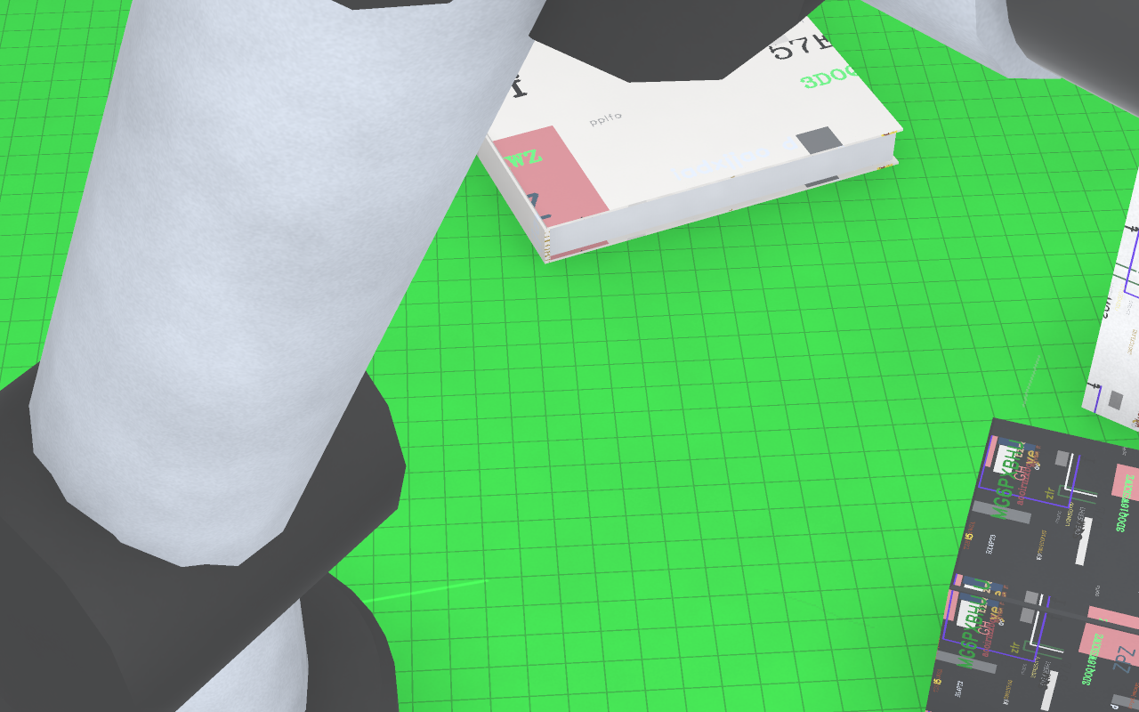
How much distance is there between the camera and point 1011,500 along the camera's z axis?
1.882ft

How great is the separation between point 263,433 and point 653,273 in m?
0.332

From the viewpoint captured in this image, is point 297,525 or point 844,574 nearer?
point 297,525

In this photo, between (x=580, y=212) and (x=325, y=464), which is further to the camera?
(x=580, y=212)

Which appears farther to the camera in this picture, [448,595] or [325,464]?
[448,595]

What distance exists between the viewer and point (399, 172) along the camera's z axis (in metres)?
0.359

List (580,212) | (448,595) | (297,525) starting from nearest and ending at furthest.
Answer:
(297,525) → (448,595) → (580,212)

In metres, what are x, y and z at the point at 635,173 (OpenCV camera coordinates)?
(0.023, -0.064, 0.764)

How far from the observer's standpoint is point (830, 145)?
775 mm

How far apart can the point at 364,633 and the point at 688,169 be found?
0.796 feet

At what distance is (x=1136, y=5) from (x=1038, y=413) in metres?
0.443

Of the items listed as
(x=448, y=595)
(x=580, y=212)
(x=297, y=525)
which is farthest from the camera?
(x=580, y=212)

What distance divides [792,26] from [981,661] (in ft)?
0.982

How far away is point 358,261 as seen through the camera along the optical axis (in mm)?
383

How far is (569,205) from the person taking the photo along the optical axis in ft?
2.466

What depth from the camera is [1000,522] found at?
568 mm

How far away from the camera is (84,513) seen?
0.474 metres

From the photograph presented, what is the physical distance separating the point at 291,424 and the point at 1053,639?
22.3 centimetres

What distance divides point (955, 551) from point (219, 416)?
304 mm

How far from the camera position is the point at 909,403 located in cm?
70.6

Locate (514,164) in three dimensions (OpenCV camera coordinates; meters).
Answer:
(-0.019, -0.068, 0.767)

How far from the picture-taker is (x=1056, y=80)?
829 mm

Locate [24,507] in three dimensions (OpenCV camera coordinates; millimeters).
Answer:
(-118, 33, 470)
